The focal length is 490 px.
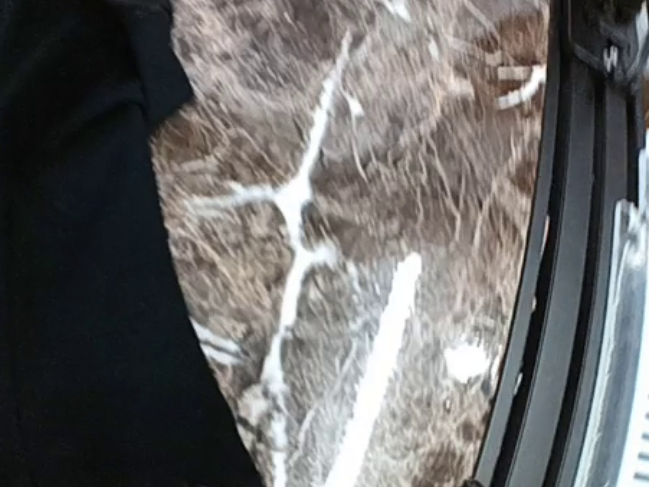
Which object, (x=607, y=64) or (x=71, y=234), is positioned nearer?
(x=71, y=234)

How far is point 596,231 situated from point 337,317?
0.156 metres

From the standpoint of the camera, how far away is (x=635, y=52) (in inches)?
11.74

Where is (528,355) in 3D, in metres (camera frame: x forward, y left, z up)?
(0.210, -0.094, -0.051)

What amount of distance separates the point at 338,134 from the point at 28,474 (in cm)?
19.1

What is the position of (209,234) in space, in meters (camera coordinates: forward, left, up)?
(0.191, 0.045, 0.004)

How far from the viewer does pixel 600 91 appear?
283 mm

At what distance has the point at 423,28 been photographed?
254mm

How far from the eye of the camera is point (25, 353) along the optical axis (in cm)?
15.4

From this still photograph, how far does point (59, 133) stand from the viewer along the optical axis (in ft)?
0.563

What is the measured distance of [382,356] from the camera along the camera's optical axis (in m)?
0.193

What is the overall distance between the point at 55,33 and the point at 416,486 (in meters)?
0.246

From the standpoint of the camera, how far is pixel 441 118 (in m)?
0.236

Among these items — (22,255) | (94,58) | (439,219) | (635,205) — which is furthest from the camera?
(635,205)

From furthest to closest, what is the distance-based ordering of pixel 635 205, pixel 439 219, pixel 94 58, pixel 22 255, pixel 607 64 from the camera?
pixel 607 64
pixel 635 205
pixel 439 219
pixel 94 58
pixel 22 255

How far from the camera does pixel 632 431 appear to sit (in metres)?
0.210

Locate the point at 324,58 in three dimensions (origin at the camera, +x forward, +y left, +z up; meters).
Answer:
(0.230, 0.000, 0.090)

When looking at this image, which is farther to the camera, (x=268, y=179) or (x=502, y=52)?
(x=502, y=52)

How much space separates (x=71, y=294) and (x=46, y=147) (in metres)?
0.058

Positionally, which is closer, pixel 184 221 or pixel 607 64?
pixel 184 221

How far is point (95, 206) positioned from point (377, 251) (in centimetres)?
11.5

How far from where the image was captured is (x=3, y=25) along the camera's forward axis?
0.595ft

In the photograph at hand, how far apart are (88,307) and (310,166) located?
10.8 cm
